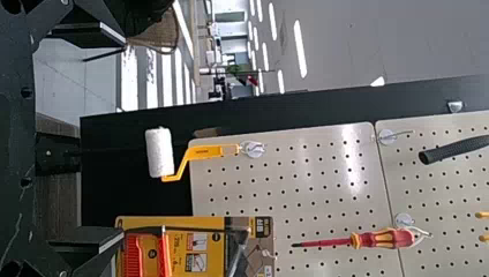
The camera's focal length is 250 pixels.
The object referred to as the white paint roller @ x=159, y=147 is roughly 8 cm long.
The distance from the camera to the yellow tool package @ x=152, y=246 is 42 cm.
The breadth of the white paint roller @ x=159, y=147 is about 4 cm.
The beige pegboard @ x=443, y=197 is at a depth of 51 cm.
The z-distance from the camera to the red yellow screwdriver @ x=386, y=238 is 40 cm.
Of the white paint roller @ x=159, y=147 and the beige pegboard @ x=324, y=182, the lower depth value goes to the white paint roller.
